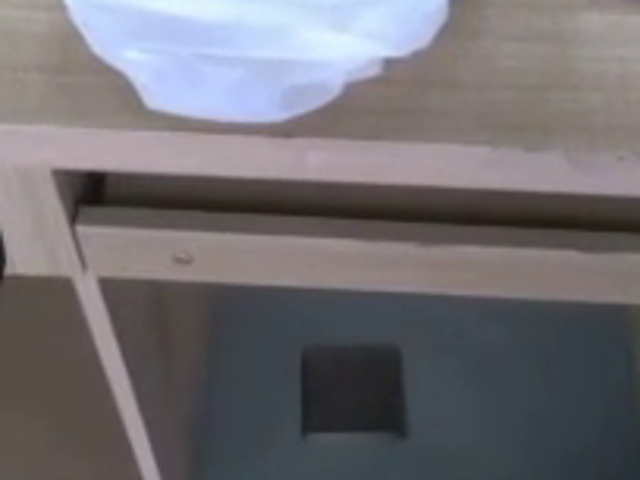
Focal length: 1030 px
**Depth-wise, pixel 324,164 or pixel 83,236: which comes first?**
pixel 324,164

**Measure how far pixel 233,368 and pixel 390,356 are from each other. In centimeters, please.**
18.1

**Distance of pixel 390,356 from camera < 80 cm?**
No.

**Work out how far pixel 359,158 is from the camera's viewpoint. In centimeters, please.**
45.4

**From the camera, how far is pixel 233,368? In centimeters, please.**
118.5

